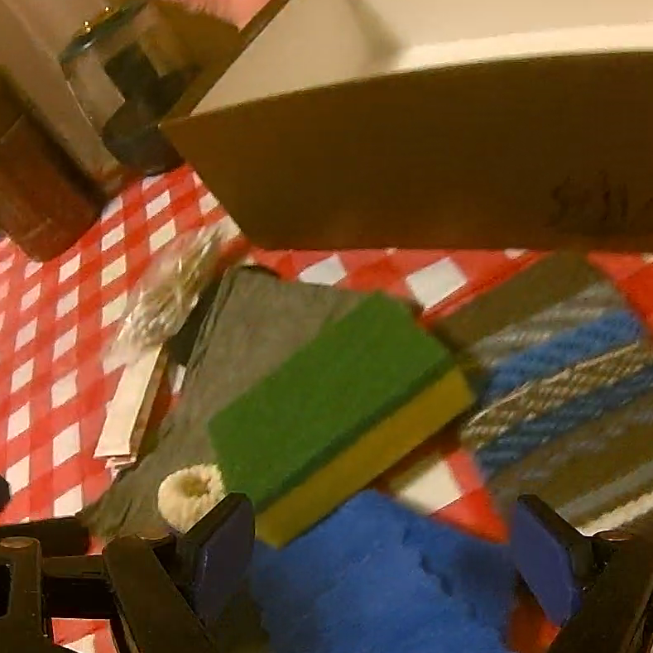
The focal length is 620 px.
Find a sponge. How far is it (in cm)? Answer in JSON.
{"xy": [372, 385], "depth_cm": 24.8}
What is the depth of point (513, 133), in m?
0.25
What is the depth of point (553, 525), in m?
0.11
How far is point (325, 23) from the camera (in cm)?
44.8
